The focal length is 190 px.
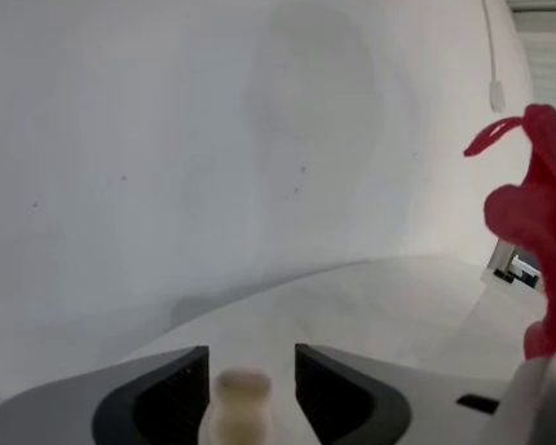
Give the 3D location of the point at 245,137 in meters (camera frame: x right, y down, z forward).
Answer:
(-0.034, -0.094, 0.208)

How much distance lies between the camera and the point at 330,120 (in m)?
0.244

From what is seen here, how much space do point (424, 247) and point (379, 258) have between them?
0.599 feet

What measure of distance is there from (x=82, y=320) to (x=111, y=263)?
0.112 meters

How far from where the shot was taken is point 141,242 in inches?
7.39

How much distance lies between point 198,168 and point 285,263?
0.173 meters

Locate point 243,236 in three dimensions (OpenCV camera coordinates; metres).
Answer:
(-0.043, 0.017, 0.240)

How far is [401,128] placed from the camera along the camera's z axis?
30.1 centimetres

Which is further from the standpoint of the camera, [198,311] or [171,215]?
[198,311]

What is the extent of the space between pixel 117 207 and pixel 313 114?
25.0cm

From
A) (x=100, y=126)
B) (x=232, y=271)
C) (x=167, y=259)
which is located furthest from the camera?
(x=232, y=271)

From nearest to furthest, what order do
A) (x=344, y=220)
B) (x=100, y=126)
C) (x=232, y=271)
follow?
(x=100, y=126) → (x=232, y=271) → (x=344, y=220)

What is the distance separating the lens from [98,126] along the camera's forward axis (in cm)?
13.9

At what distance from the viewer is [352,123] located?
258 millimetres

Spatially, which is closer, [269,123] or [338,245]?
[269,123]

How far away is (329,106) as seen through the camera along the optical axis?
237 mm

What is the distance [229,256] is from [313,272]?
0.475 ft

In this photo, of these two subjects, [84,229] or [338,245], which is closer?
[84,229]

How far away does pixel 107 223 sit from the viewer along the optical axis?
6.54 inches

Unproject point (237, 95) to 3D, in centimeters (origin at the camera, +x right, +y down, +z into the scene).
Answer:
(-3.9, -13.6, 19.0)

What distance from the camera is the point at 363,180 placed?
0.298 meters

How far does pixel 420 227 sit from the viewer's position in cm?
41.0

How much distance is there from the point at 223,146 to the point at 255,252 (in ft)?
0.448
